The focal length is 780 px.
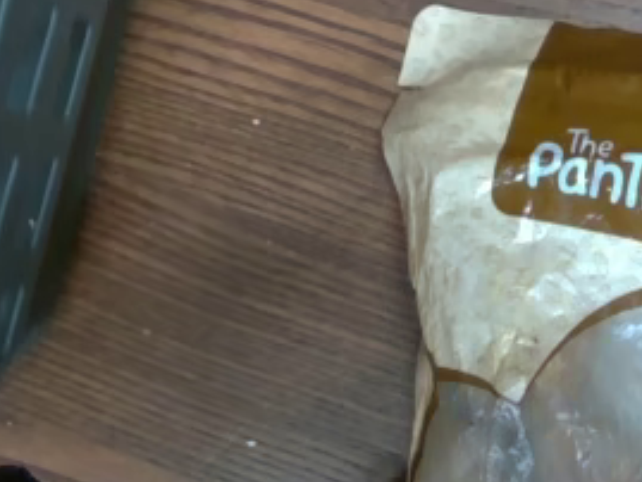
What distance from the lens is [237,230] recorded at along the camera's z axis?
258mm

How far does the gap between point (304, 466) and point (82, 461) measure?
7.7 cm

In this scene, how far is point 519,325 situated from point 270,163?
0.330 feet

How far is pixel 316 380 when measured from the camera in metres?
0.26

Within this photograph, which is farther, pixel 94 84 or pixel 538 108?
pixel 94 84

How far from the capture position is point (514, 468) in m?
0.19

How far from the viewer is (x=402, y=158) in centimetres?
22.5

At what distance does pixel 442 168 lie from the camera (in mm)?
212

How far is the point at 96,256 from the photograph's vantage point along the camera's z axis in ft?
0.88

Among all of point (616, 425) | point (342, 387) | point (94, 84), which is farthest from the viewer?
point (342, 387)

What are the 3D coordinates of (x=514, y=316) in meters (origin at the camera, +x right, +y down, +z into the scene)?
(0.050, 0.019, 0.197)

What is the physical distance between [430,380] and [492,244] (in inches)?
1.75

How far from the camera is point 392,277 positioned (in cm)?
24.8

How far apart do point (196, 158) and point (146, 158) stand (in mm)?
17

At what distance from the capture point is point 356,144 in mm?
248

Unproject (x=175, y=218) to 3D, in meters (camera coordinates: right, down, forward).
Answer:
(-0.047, -0.007, 0.262)

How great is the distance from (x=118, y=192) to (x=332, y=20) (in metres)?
0.09

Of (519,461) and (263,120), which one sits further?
(263,120)

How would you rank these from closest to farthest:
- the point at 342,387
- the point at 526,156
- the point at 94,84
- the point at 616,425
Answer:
the point at 616,425, the point at 526,156, the point at 94,84, the point at 342,387

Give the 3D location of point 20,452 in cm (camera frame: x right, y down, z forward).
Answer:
(-10.1, 7.2, 27.9)

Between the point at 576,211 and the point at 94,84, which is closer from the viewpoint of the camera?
the point at 576,211

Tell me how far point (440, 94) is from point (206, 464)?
14.4 centimetres

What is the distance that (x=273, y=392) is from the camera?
10.19 inches
